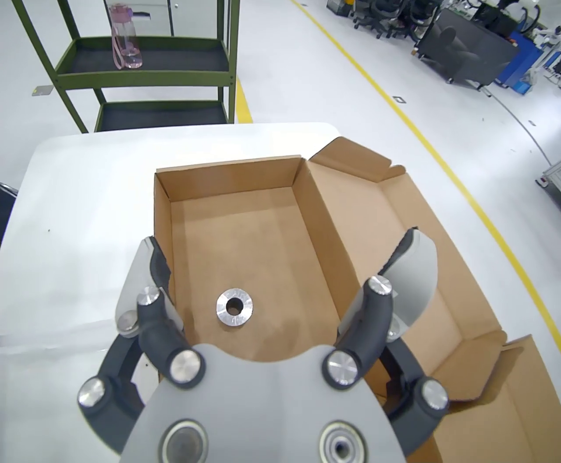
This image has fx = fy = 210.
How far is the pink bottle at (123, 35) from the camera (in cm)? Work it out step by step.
Real size ≈ 9.4 cm
Edge pixels: (111, 38), (136, 34)
Size in pixels = √((136 - 111)² + (38 - 34)²) = 25 px
Distance from the camera = focal length · real size / size in pixels = 210 · 9.4 / 25 = 79.0 cm
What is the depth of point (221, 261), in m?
0.29
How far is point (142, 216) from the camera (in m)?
0.31
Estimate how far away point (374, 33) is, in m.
2.83
